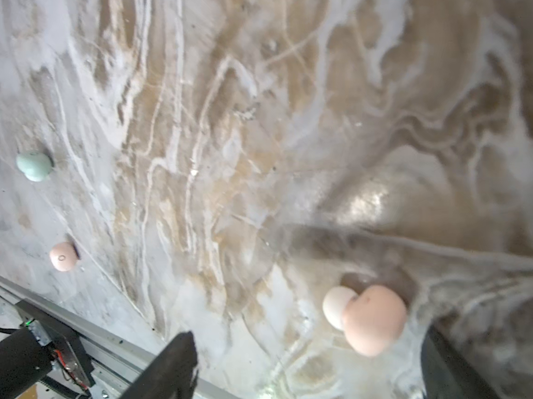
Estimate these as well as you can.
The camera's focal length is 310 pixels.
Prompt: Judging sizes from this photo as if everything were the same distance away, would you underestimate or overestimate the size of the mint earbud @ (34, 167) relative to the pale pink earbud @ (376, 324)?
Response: Underestimate

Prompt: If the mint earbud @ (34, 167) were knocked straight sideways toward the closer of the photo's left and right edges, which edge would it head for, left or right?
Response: Left

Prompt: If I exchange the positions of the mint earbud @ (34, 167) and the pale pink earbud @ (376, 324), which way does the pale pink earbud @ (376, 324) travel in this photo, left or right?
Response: Left

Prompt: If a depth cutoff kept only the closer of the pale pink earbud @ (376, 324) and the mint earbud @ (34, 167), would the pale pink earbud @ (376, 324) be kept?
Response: Yes

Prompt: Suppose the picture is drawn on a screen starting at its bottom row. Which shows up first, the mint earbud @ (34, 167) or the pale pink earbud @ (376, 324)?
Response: The pale pink earbud

